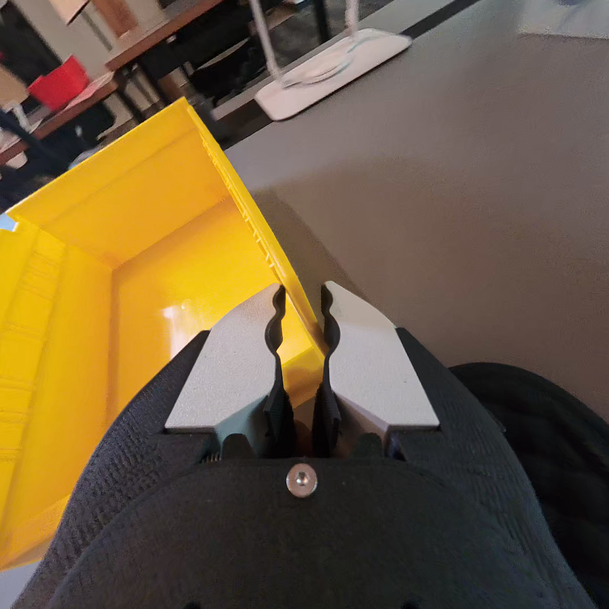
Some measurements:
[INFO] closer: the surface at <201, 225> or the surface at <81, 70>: The surface at <201, 225>.
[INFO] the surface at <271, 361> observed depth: 3 inches.
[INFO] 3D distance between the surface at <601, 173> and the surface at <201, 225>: 14 inches.
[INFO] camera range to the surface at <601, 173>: 7 inches.
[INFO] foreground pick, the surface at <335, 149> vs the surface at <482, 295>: The surface at <482, 295>.
